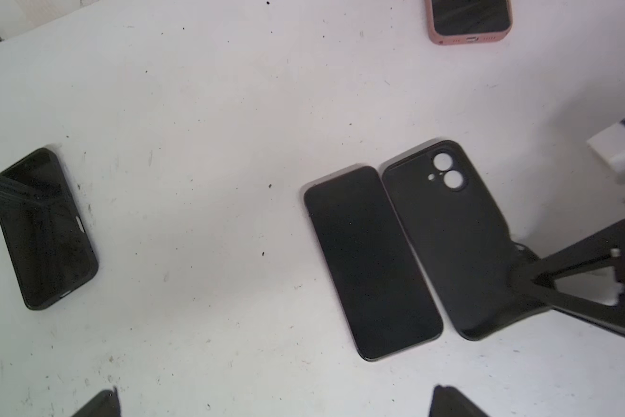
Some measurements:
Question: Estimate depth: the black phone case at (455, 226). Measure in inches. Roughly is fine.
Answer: 11 in, roughly.

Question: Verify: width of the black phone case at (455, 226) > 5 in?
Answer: no

